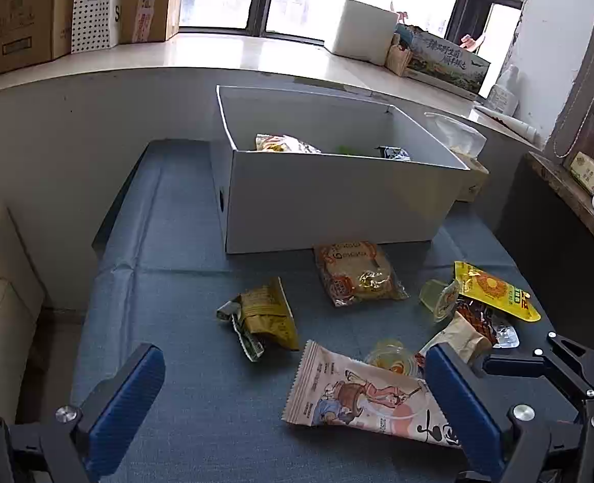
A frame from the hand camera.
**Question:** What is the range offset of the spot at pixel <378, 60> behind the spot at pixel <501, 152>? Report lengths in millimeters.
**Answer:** The gap is 169mm.

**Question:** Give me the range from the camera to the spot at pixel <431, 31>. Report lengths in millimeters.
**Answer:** About 920mm.

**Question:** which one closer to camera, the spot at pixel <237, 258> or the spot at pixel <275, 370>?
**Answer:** That would be the spot at pixel <275, 370>.

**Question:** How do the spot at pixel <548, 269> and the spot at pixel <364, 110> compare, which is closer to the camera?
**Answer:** The spot at pixel <364, 110> is closer to the camera.

